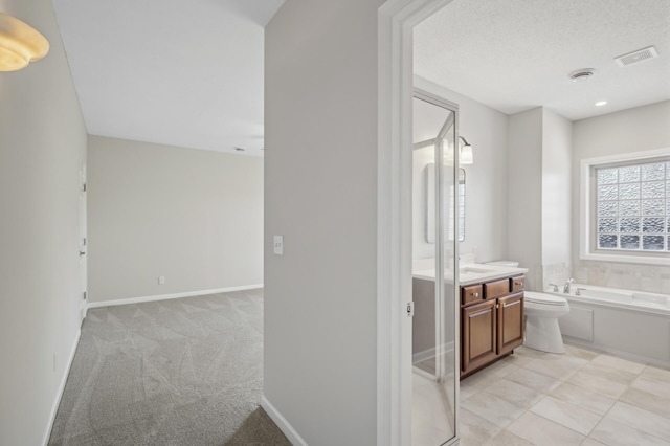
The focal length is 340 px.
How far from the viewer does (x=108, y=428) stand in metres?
2.16

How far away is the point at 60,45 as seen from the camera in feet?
8.31

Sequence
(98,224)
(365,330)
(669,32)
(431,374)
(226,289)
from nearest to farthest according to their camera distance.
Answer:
(365,330)
(431,374)
(669,32)
(98,224)
(226,289)

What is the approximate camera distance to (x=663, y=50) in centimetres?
281

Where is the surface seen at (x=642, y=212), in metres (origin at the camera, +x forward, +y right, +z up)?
(4.11, 3.68, 0.13)

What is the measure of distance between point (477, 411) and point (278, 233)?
186 cm

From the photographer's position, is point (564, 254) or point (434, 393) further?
point (564, 254)

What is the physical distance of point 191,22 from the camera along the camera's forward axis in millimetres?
2332

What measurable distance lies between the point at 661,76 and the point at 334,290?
3886mm

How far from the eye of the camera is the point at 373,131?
1458 millimetres

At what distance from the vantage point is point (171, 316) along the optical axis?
15.5 ft

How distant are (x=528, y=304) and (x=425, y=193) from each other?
8.15ft

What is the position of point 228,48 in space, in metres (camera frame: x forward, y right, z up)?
(2.68, -0.83, 1.36)

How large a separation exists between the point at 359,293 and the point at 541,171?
141 inches

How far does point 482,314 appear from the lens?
9.42 feet

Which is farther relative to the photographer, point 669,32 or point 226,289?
point 226,289

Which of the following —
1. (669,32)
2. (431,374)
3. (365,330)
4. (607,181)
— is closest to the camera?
(365,330)

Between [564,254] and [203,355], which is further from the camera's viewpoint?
[564,254]

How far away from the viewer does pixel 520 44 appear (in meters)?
2.75

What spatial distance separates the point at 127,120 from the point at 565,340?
236 inches

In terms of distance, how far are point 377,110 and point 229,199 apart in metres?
5.45

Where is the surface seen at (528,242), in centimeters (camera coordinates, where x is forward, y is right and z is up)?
(419, 236, -24)

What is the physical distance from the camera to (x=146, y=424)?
220cm
